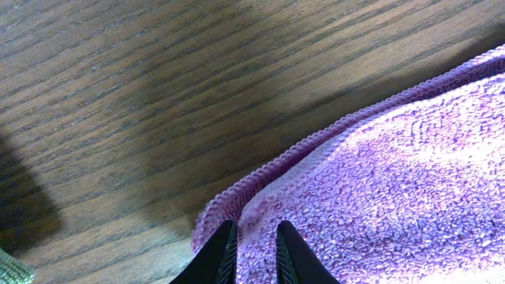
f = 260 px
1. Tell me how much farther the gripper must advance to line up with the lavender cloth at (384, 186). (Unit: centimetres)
1.8
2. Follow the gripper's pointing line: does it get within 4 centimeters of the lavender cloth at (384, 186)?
no
